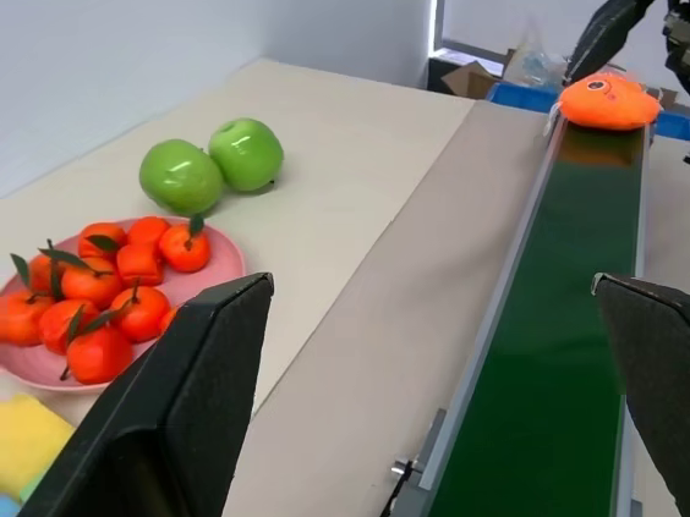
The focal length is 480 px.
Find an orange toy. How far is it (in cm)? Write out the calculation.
Pixel: (608, 99)
Endpoints: (558, 96), (659, 106)
Apparent size = √((659 - 558)² + (106 - 96)²) = 101 px
Physical size ≈ 11.0 cm
Depth = focal length · physical size / apparent size = 480 · 11.0 / 101 = 52.3 cm
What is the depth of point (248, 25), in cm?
77.0
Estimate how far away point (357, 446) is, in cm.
31.3
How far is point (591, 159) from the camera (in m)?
0.462
